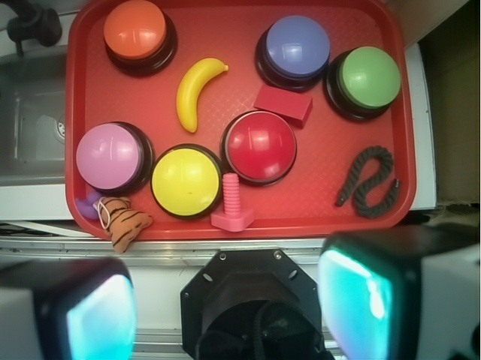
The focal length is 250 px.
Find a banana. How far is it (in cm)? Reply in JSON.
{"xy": [194, 91], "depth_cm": 27.6}
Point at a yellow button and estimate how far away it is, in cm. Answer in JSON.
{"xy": [186, 182], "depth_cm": 25.8}
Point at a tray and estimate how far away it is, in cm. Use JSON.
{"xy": [316, 203], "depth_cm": 29.2}
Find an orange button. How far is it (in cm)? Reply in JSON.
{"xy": [136, 28], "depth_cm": 26.1}
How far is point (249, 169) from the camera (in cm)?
27.0
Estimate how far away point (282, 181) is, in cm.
29.1
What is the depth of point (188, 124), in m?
0.277
